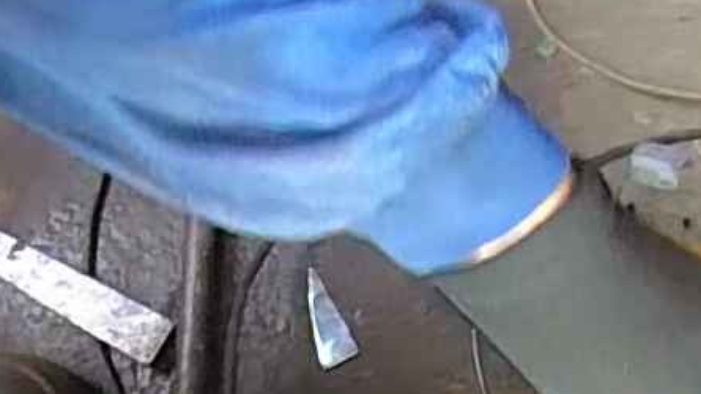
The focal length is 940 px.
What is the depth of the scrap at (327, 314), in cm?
64.9
